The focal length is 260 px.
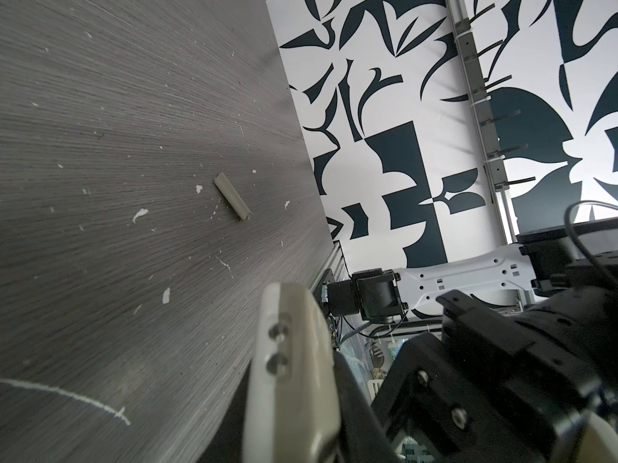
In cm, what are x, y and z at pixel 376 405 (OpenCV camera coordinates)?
(3.4, 8.3, 13.8)

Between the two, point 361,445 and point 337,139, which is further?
point 337,139

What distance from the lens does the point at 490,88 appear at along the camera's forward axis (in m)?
0.66

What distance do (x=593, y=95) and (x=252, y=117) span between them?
30.85 inches

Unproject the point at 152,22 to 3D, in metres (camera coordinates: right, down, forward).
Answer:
(-0.155, -0.193, 0.240)

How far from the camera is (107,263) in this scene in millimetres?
157

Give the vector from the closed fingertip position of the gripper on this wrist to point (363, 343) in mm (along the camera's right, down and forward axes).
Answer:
(165, 260, 694)

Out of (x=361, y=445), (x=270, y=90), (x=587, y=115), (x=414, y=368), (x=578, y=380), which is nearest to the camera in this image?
(x=361, y=445)

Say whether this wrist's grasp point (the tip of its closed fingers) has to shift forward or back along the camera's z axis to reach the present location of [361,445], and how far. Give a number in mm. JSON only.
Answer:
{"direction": "back", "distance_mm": 32}

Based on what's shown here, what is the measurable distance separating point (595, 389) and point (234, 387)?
0.779ft

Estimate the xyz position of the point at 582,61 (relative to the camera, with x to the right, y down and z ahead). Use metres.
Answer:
(0.626, -0.366, 0.617)

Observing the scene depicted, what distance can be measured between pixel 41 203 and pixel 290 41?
80.5 cm

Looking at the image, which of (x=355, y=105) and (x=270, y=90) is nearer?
(x=270, y=90)

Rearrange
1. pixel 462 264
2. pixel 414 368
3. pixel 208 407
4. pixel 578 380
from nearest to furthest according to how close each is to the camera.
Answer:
1. pixel 578 380
2. pixel 414 368
3. pixel 208 407
4. pixel 462 264

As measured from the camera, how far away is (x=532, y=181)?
67.9 cm

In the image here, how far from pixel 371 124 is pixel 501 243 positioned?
18.04 inches

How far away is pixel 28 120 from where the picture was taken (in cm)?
13.2

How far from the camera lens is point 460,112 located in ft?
2.25

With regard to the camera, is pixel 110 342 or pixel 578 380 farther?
pixel 110 342

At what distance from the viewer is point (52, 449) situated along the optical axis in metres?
0.12

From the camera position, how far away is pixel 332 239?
2.708 ft

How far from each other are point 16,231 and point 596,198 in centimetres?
99.3

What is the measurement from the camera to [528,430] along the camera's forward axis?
10.8cm

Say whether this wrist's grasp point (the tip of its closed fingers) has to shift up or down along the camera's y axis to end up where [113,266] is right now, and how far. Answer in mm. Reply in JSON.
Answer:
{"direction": "up", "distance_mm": 26}

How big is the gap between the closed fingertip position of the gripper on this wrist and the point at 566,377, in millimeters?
102

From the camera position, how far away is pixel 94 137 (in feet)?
0.54
